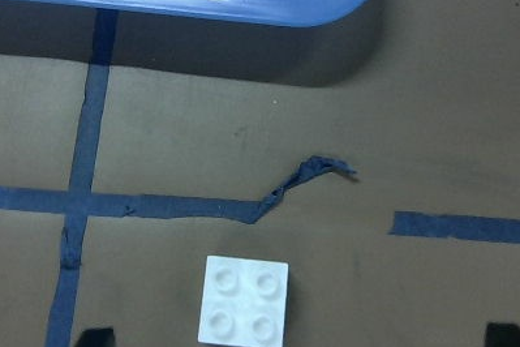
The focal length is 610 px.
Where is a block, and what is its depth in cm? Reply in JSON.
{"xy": [244, 291], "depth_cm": 23.0}
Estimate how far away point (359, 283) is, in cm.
25.1
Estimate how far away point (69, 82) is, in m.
0.279
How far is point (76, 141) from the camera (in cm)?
27.1
